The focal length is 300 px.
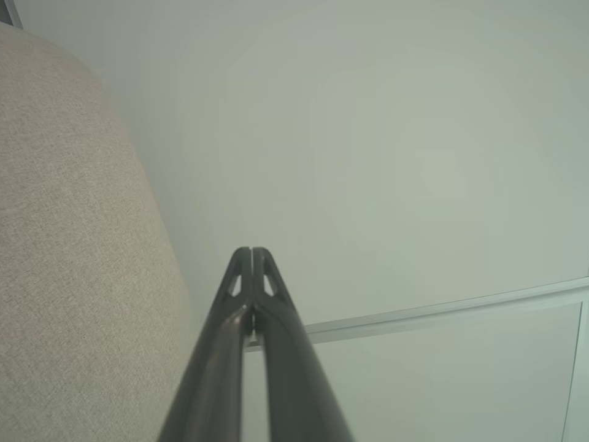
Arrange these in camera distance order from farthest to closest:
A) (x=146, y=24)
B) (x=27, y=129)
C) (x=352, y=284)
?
(x=352, y=284) > (x=146, y=24) > (x=27, y=129)

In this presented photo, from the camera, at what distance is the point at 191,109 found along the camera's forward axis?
25.16 inches

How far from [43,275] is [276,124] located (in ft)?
1.82

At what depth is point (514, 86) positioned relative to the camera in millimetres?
686

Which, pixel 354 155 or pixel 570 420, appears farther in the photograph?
pixel 570 420

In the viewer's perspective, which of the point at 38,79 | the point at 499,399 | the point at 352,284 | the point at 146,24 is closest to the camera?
the point at 38,79

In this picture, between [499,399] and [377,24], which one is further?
[499,399]

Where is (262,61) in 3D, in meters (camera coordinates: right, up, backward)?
(-0.067, 0.330, -0.626)

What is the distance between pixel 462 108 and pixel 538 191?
11.06 inches

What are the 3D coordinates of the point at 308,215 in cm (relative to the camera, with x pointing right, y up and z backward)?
(3.3, 1.2, -72.9)

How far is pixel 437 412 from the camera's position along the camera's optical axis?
92.8 centimetres

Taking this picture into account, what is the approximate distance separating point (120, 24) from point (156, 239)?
0.50 m

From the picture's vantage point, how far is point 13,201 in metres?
0.18

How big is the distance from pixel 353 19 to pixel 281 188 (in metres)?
0.36

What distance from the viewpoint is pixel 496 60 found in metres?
0.67

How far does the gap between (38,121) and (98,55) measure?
1.619 feet

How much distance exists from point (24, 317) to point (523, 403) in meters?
1.26

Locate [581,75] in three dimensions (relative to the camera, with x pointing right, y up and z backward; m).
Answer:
(0.616, 0.313, -0.694)

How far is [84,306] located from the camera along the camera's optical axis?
0.714 ft

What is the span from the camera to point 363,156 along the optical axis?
2.295 ft

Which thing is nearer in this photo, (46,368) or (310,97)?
(46,368)

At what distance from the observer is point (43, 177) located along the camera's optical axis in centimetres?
21.5

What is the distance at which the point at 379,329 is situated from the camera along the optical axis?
83.8 centimetres
